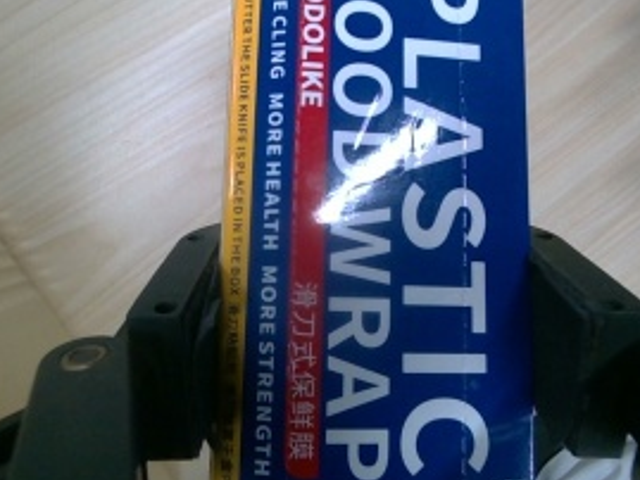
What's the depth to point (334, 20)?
approx. 94 mm

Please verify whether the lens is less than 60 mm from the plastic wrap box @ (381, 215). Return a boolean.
false

